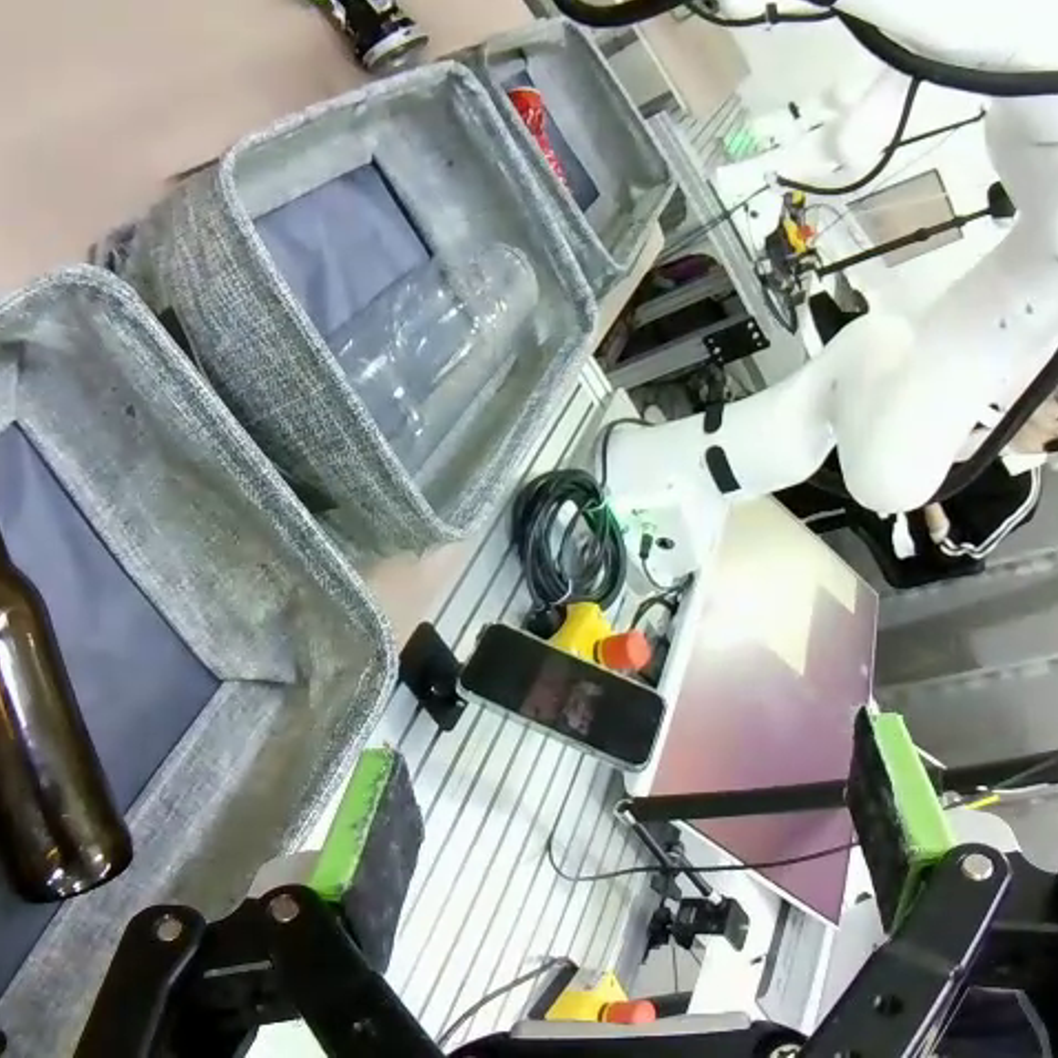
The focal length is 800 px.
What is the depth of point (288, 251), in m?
0.454
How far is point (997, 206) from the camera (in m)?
1.693
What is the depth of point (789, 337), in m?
1.796
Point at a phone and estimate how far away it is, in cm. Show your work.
Pixel: (519, 676)
Edge pixels: (474, 654), (655, 736)
Size in pixels = √((655 - 474)² + (736 - 654)²) = 199 px
Real size ≈ 15.7 cm
Depth = focal length · real size / size in pixels = 800 · 15.7 / 199 = 63.1 cm
